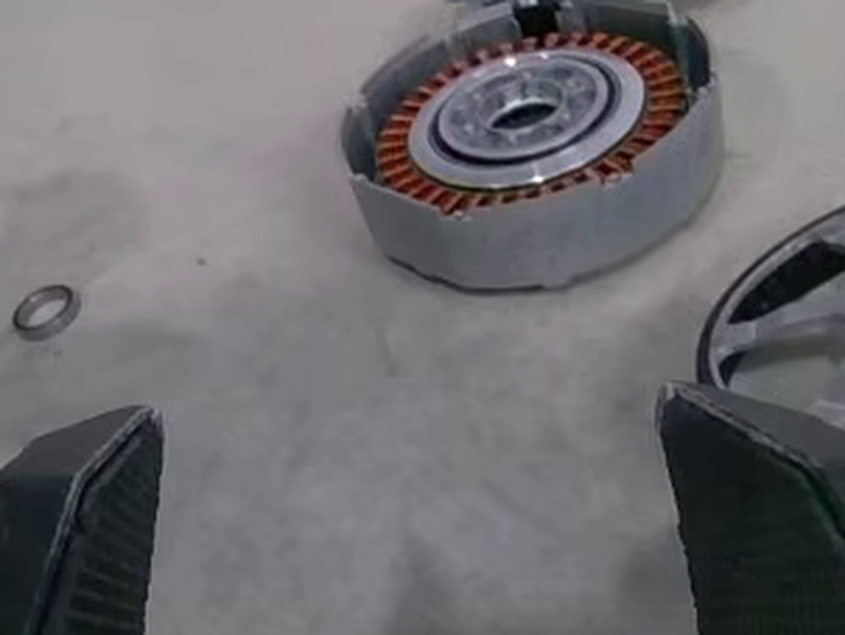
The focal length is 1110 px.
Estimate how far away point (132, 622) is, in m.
0.09
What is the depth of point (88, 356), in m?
0.27
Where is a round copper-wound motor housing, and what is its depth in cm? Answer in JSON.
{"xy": [502, 177], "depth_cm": 23.2}
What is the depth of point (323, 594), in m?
0.19
